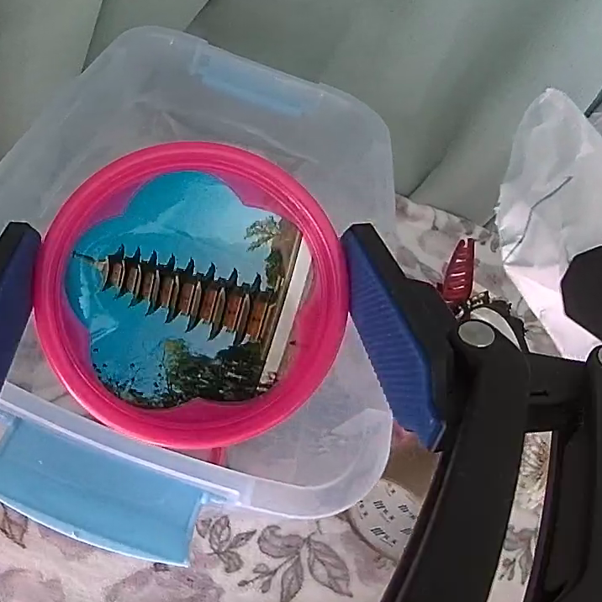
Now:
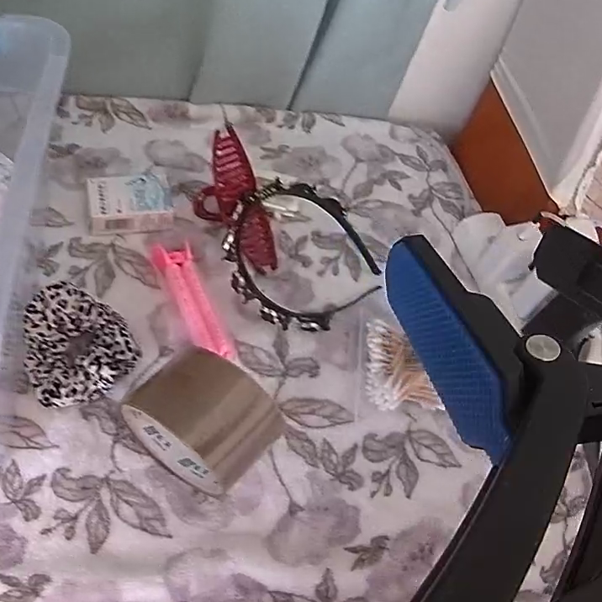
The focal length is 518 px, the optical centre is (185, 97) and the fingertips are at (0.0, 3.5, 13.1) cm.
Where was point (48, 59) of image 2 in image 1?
[372, 146]
